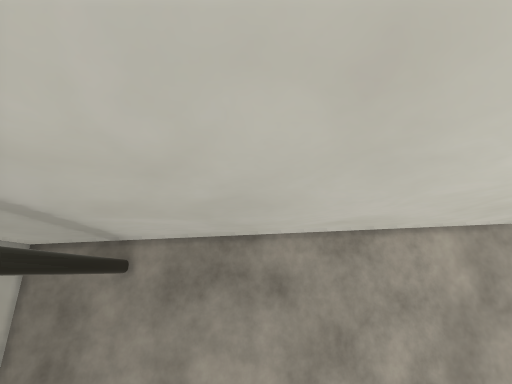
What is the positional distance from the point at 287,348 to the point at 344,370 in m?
0.264

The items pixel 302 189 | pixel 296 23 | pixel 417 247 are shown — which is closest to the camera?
pixel 296 23

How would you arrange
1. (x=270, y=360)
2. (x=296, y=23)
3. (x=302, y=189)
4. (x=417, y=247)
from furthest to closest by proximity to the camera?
(x=417, y=247) → (x=270, y=360) → (x=302, y=189) → (x=296, y=23)

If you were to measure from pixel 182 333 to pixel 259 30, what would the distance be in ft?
3.812

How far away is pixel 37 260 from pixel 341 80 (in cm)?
76.0

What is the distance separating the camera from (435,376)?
41.27 inches

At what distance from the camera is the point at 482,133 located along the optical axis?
1.114ft

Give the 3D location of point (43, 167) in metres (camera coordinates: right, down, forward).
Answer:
(-0.330, -0.038, 0.364)

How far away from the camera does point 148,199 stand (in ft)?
1.789

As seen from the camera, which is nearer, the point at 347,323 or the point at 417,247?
the point at 347,323

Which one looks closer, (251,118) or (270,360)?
(251,118)

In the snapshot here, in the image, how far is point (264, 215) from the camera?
77.5 cm

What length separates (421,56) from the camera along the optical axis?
0.205m

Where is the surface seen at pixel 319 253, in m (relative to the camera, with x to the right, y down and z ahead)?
(0.319, 0.309, 1.178)

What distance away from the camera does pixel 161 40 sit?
178mm

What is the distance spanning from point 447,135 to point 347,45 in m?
0.254

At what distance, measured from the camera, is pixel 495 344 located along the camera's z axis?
111.3 centimetres

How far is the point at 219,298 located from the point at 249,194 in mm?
726

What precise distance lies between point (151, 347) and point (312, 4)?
4.066ft

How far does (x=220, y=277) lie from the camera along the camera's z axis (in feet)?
3.616

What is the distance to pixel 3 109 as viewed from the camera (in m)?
0.239

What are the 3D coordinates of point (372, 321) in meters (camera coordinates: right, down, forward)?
(0.545, 0.606, 1.098)

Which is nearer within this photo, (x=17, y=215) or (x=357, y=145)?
(x=357, y=145)
